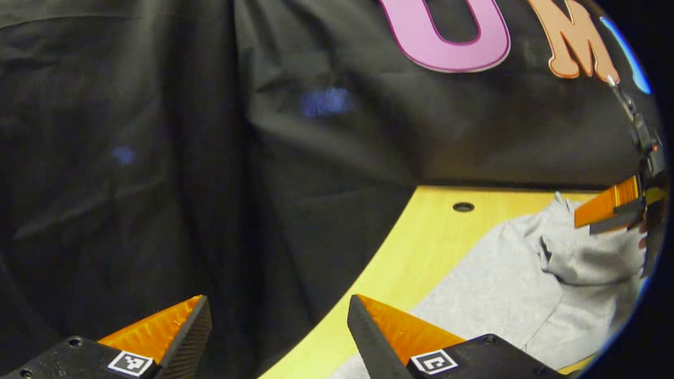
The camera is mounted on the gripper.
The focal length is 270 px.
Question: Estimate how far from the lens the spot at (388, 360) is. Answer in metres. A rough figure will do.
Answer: 0.08 m

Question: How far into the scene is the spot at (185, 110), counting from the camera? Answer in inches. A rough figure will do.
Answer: 16 in

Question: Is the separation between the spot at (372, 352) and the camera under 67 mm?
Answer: No

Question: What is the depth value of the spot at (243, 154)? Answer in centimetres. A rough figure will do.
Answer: 58 cm

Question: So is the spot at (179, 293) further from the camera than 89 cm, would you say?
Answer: No

